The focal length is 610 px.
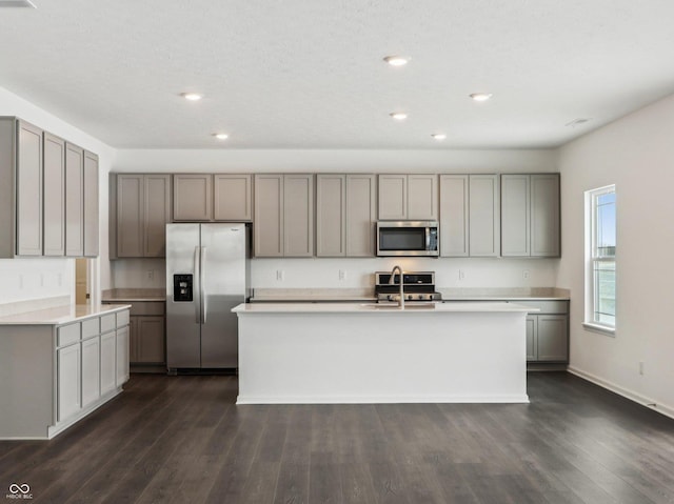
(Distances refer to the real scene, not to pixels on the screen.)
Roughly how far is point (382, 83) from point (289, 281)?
346 centimetres

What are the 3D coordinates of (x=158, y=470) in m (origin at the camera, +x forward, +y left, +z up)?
(3.71, 1.09, -1.34)

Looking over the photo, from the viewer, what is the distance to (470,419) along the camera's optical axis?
4.88 metres

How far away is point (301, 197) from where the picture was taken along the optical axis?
288 inches

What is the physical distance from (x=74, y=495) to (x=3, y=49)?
2825 millimetres

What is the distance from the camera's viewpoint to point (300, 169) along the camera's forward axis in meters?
7.60

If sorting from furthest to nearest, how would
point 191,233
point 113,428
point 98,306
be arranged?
1. point 191,233
2. point 98,306
3. point 113,428

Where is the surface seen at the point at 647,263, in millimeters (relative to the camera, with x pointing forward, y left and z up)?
(5352, -2738, -102)

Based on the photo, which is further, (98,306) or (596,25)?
(98,306)

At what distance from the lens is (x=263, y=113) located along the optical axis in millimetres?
5695

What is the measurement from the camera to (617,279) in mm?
5859

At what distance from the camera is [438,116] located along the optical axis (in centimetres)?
582

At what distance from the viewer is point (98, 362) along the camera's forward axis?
517 cm

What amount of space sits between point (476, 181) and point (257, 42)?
420cm

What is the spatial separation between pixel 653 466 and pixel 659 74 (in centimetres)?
274

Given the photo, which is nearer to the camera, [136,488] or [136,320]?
[136,488]

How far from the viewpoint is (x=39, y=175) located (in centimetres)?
464

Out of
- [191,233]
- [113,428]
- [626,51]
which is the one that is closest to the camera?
[626,51]

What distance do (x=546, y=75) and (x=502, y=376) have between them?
2.64 metres

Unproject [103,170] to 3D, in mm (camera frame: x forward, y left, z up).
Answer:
(7223, 2779, 966)

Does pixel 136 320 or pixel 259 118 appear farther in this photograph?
pixel 136 320

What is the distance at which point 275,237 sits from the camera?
23.9ft

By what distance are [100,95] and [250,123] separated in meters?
1.53
